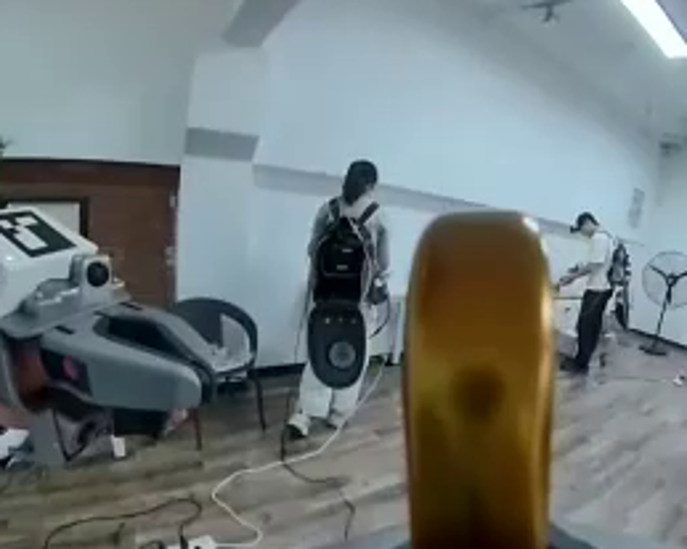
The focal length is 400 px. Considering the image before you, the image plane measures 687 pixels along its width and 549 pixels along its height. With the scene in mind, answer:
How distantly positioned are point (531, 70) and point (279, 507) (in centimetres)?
391.6

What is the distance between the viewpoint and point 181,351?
254 mm

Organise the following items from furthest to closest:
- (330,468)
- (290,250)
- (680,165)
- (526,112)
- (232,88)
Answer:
1. (680,165)
2. (526,112)
3. (290,250)
4. (232,88)
5. (330,468)

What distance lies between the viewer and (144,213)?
8.236 feet

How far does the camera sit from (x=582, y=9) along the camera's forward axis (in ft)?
8.585

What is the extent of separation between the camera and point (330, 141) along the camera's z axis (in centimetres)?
279.3

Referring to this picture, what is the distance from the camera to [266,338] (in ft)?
9.594

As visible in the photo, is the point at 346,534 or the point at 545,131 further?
the point at 545,131

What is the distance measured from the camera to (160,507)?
5.373 feet

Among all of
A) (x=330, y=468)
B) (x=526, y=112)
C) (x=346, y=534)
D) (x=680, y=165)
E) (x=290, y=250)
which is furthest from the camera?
(x=680, y=165)

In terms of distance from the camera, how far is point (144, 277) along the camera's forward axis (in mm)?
2588

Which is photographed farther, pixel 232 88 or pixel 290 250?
pixel 290 250

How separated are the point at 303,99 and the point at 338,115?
0.258 metres

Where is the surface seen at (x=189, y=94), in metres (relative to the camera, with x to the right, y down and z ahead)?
(-0.894, -0.996, 2.284)

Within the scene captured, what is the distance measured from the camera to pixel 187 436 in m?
2.208

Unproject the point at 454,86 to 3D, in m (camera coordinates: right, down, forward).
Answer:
(0.806, -1.540, 3.050)

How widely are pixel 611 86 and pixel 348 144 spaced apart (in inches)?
124.60

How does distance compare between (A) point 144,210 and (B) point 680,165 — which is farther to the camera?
(B) point 680,165

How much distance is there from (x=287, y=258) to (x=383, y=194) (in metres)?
0.861

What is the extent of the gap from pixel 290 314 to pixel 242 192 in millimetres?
888

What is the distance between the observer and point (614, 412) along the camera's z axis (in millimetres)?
2489

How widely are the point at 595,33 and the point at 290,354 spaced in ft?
12.255

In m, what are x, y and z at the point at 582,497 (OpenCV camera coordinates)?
(1.148, 1.147, 1.578)
